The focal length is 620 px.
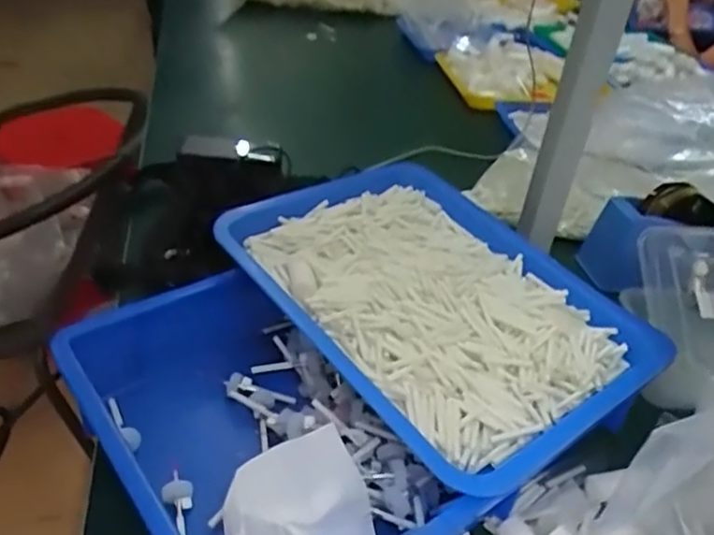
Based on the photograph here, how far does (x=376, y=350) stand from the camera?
45.6 centimetres

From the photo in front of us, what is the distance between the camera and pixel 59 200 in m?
0.720

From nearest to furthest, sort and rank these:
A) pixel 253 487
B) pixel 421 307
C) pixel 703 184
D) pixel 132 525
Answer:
1. pixel 253 487
2. pixel 132 525
3. pixel 421 307
4. pixel 703 184

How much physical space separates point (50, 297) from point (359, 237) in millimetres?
586

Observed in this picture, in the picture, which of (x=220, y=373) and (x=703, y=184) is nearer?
(x=220, y=373)

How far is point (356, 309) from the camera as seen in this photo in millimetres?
473

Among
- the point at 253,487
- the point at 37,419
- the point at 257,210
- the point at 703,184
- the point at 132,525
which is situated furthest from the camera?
the point at 37,419

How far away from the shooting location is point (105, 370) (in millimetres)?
478

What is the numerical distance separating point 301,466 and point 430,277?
7.67 inches

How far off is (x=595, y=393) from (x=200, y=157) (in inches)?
18.68

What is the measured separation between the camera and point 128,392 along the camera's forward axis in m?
0.494

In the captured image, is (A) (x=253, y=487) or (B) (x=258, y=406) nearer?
(A) (x=253, y=487)

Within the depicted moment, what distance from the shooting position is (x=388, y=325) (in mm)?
466

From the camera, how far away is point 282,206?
0.550 m

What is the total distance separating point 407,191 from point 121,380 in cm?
31.7

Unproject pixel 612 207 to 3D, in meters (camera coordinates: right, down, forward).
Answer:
(0.275, -0.065, 0.668)

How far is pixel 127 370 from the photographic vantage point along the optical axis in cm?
49.0

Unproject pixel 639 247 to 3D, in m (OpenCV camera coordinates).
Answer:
(0.273, -0.019, 0.600)

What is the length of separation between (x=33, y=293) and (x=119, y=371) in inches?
21.55

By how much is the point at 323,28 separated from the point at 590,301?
0.701m

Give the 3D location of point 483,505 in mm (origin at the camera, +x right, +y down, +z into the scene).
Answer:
(78, 147, 383)

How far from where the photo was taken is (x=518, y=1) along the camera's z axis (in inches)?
52.89

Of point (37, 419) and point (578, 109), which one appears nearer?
point (578, 109)
